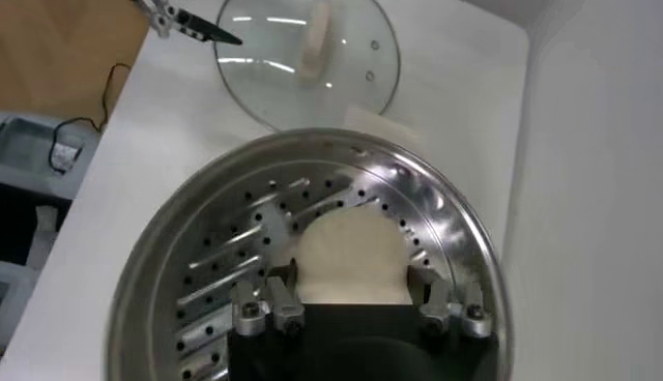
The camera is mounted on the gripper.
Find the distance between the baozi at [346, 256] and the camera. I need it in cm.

22.8 centimeters

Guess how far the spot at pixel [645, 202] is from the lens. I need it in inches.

14.2 inches

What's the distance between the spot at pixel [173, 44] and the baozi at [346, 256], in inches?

16.9 inches

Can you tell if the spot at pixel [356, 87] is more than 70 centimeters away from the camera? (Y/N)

N

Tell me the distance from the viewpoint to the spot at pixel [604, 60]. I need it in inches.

18.5 inches

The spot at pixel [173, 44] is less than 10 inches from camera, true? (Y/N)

N

